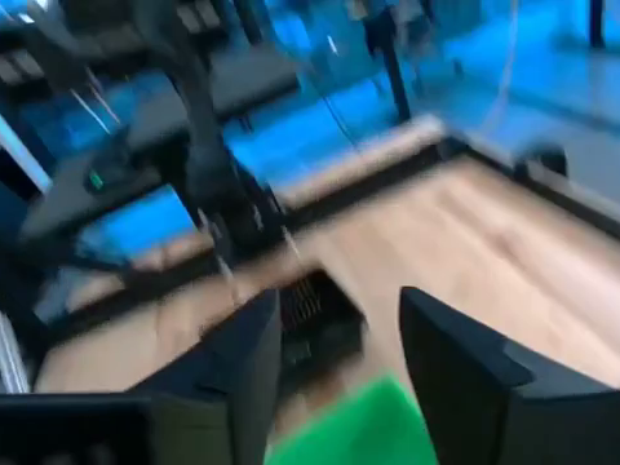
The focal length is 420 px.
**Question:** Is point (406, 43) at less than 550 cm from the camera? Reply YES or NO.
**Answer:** YES

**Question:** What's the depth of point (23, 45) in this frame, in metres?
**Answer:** 0.290

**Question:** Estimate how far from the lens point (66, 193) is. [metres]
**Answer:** 1.050

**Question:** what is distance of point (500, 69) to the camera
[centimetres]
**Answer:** 315.1

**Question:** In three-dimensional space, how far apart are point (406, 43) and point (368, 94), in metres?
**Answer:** 0.497

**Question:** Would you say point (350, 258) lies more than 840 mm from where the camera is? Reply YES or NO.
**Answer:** NO

